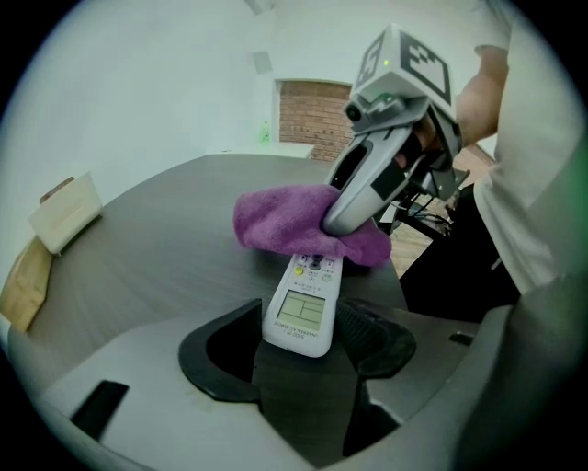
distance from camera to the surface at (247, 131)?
1.016 m

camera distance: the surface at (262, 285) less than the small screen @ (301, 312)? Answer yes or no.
no

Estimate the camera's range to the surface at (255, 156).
0.600 m

